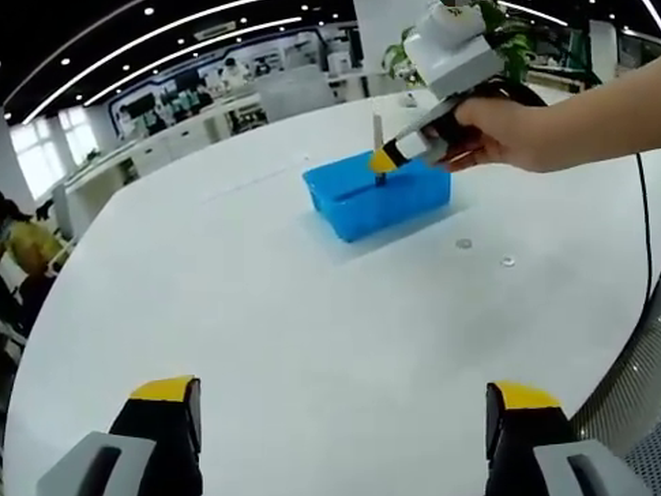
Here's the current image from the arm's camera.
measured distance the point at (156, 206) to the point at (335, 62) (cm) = 315
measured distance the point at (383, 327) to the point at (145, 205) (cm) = 69
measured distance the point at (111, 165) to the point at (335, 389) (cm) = 323
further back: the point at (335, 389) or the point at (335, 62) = point at (335, 62)
